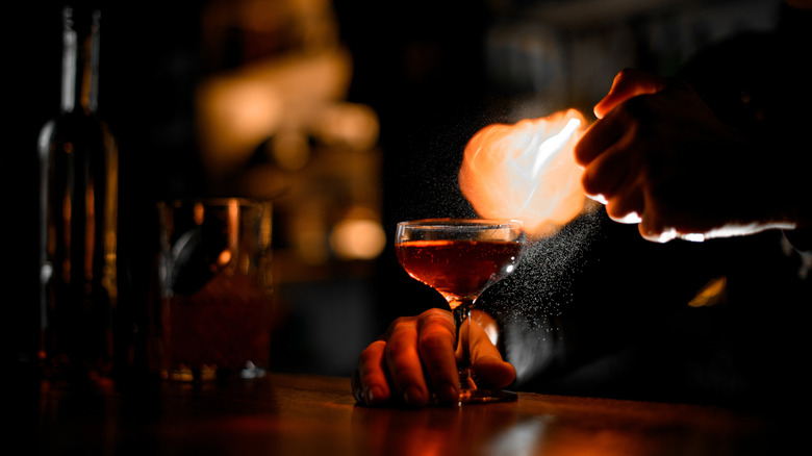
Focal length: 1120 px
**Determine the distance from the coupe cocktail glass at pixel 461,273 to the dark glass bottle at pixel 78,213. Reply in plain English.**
approx 37.8 centimetres

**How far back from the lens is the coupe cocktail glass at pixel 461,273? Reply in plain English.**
Maybe 77.5 centimetres.

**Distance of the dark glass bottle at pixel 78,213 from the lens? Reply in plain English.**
The depth is 97.0 centimetres.

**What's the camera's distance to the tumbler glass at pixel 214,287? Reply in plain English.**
89.6 centimetres from the camera.

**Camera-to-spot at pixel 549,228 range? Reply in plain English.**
Its depth is about 85.1 centimetres.

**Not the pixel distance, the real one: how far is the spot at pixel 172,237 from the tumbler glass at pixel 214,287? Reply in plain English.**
I get 6.2 centimetres.

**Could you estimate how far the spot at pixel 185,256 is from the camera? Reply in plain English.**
89.4 centimetres from the camera.

